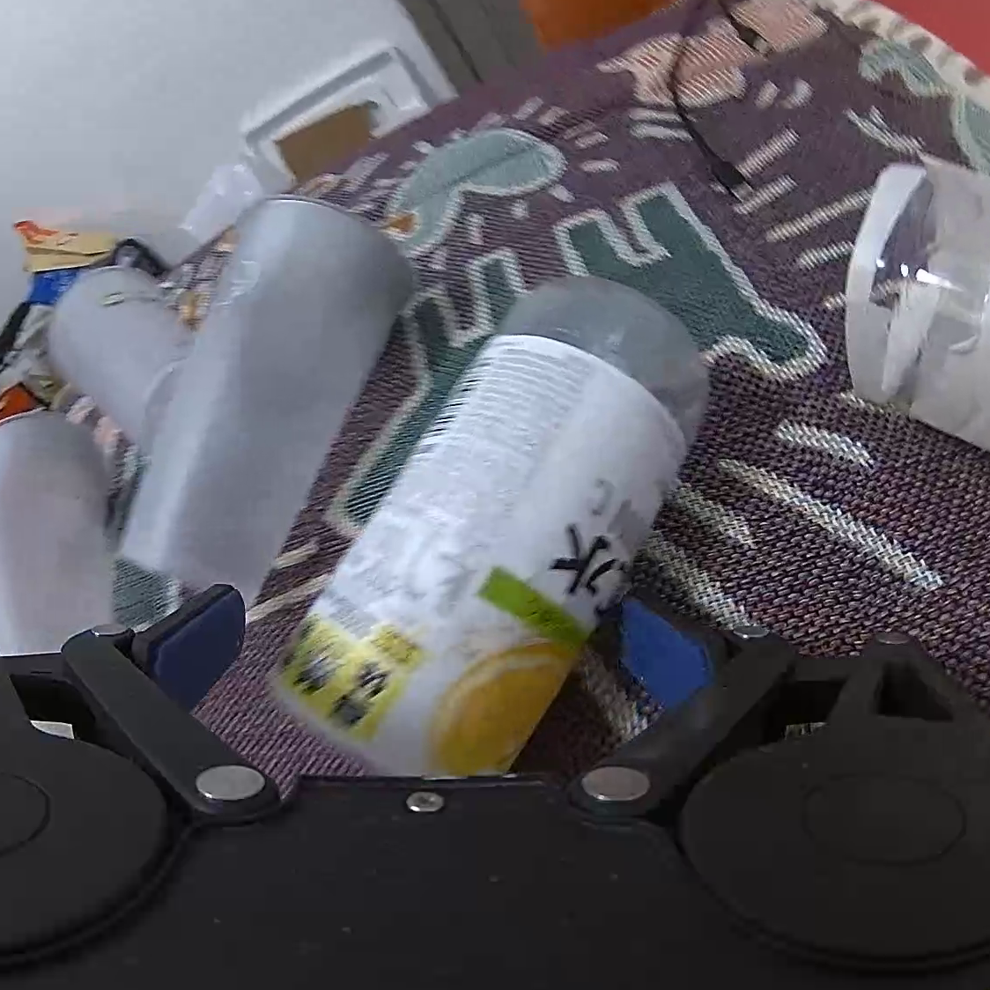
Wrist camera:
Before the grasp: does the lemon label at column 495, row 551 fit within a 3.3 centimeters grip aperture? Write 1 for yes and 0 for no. 0
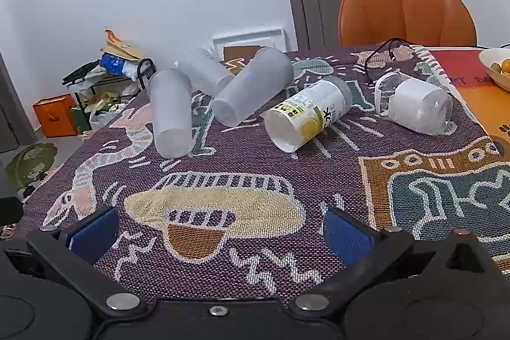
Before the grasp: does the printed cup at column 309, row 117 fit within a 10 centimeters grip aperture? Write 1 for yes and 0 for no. 1
